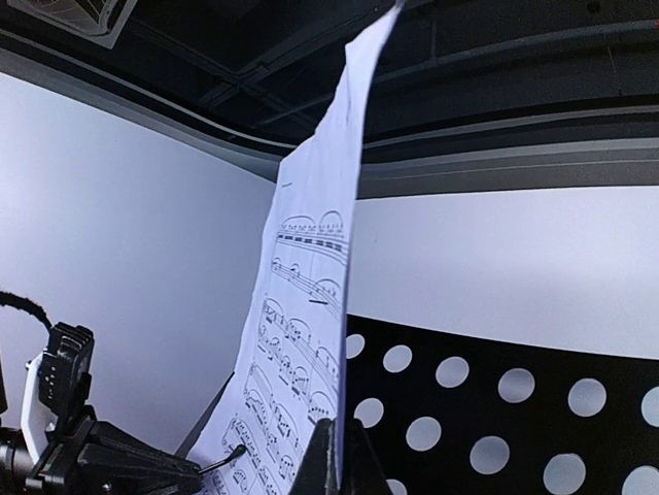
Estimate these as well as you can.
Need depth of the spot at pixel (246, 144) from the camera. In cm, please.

313.4cm.

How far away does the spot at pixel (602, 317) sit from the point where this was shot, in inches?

16.0in.

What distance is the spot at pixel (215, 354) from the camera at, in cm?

67.3cm.

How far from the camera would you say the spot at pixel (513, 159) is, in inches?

97.1in.

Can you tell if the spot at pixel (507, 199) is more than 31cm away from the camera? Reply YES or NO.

YES.

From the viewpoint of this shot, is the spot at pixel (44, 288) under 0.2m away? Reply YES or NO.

NO.

